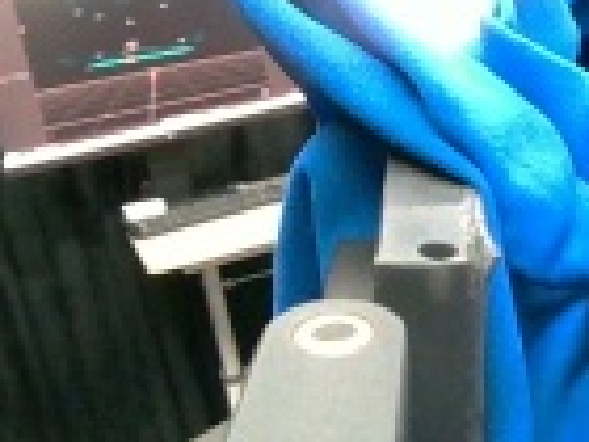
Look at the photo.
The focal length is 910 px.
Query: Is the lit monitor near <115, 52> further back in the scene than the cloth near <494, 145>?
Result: Yes.
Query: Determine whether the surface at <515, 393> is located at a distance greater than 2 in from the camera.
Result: Yes.
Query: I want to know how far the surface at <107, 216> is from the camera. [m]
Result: 1.968 m.
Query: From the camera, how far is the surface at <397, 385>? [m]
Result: 0.066 m.
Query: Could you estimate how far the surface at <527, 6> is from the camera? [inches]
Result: 4.3 in.
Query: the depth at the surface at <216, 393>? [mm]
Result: 2015 mm.
